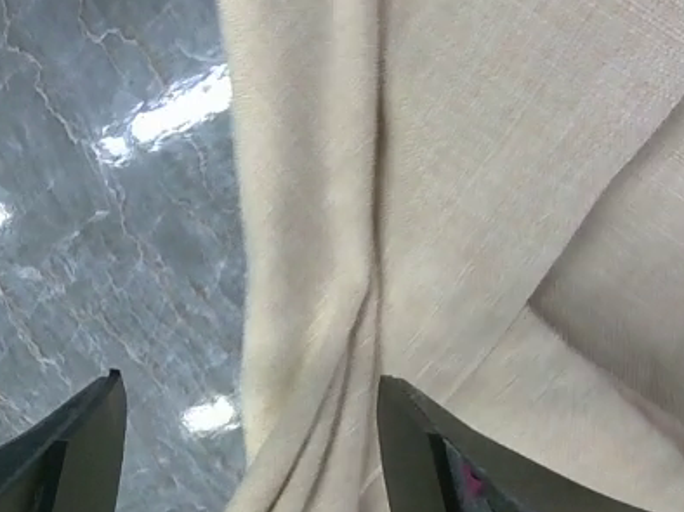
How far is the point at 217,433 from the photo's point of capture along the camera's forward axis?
21.8cm

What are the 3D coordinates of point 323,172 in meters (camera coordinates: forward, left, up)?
(0.177, 0.005, 0.021)

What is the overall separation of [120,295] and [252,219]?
0.220 feet

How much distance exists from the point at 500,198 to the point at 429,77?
36 mm

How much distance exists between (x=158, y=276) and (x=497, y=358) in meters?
0.106

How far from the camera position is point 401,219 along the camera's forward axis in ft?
0.596

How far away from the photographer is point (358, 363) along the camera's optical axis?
18.0cm

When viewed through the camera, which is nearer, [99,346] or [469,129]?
[469,129]

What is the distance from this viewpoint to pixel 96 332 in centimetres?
22.1

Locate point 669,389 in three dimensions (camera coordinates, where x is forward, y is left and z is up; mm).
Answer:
(188, -86, -36)

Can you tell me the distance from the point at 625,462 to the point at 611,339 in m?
0.032

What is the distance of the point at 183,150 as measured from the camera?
20.5 cm

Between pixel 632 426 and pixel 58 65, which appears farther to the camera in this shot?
pixel 58 65

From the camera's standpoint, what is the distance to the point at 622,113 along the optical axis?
17.8 centimetres

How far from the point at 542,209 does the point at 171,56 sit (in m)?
0.114

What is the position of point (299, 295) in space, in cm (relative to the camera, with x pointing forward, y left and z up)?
(17.8, 1.1, -1.1)

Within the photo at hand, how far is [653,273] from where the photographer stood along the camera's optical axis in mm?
185

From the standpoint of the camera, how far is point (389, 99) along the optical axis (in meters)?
0.181

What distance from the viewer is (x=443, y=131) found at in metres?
0.181

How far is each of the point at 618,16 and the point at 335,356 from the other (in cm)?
10.8

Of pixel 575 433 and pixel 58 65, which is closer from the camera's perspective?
pixel 575 433
